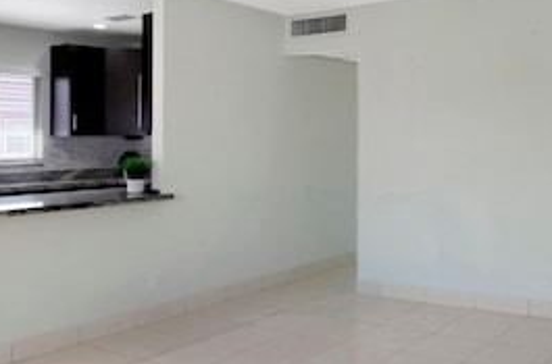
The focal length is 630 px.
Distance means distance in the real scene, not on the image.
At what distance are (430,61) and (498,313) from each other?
2.07m

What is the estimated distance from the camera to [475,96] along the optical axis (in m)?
4.72

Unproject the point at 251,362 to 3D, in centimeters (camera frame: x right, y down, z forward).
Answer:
(-11, 108, 407)

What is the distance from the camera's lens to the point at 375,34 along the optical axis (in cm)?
534

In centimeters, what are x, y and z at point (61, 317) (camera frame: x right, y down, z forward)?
(-133, 86, 469)

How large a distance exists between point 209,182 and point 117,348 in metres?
1.48

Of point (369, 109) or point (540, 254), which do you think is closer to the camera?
point (540, 254)

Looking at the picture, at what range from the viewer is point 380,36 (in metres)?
5.31

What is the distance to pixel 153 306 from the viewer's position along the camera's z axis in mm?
5187

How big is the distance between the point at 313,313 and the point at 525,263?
1.69m

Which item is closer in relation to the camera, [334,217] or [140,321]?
[140,321]

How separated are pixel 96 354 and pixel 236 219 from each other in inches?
63.7

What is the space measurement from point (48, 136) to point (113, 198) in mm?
3291

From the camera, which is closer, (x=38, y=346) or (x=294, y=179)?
(x=38, y=346)

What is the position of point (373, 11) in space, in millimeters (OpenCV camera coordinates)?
(847, -1479, 5335)

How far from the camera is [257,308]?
532 cm

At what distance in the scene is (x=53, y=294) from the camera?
15.2 feet

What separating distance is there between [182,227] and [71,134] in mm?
2712

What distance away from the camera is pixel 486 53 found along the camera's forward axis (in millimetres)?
4638

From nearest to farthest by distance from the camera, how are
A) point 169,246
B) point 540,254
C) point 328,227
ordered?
point 540,254, point 169,246, point 328,227

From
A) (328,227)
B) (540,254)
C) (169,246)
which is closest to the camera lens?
(540,254)

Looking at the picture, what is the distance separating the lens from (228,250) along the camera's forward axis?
5.65m

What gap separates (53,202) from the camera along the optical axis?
4.69 meters
